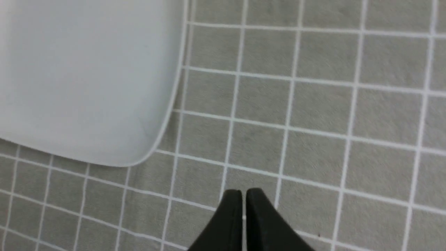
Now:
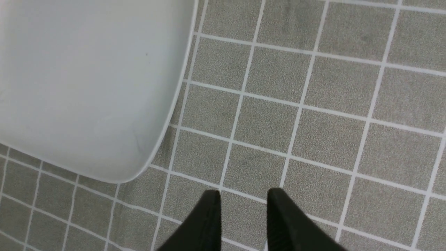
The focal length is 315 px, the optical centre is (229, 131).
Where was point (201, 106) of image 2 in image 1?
[201, 90]
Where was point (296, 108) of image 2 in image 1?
[289, 81]
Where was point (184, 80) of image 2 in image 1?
[182, 67]
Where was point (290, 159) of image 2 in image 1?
[289, 131]
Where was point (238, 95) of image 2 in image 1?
[234, 76]
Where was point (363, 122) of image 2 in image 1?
[352, 88]
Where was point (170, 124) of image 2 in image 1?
[174, 110]
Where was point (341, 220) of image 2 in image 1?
[342, 184]
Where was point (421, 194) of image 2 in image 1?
[412, 150]
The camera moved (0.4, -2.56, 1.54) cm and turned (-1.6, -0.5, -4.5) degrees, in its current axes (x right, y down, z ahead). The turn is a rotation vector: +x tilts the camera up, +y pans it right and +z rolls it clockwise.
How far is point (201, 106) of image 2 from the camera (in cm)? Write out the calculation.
Same point in image 1: (201, 90)
Lens distortion: small
Corrected for the turn = (201, 90) rotated by (1.6, 0.5, 4.5) degrees = (207, 79)
Shift in y = 79 - 106 = -27 px
Pixels from centre = 79 - 131 = -52 px
Depth = (focal length * move down - pixels from centre * move ahead) / shift = (315 * (-2.56) - (-52) * 1.54) / (-27) = (-806.4 - (-80.08)) / (-27) = -726.32 / (-27) = 26.9 cm
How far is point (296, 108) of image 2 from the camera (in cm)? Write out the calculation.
Same point in image 1: (289, 81)
Lens distortion: small
Corrected for the turn = (289, 81) rotated by (1.6, 0.5, 4.5) degrees = (296, 77)
Shift in y = 77 - 108 = -31 px
Pixels from centre = 77 - 131 = -54 px
Depth = (focal length * move down - pixels from centre * move ahead) / shift = (315 * (-2.56) - (-54) * 1.54) / (-31) = (-806.4 - (-83.16)) / (-31) = -723.24 / (-31) = 23.3 cm
